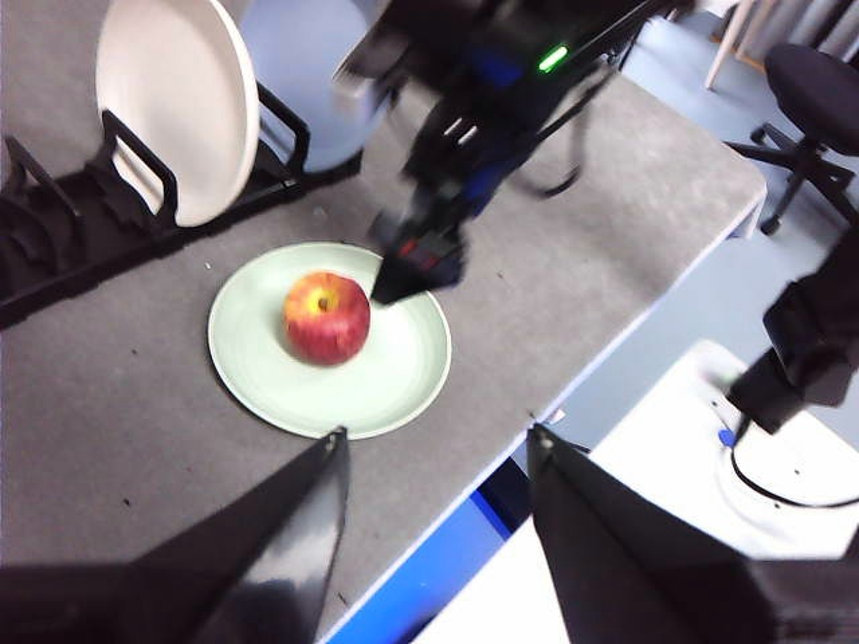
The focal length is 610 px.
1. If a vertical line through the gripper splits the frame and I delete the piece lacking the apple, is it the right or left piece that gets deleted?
right
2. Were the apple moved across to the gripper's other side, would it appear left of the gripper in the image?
no
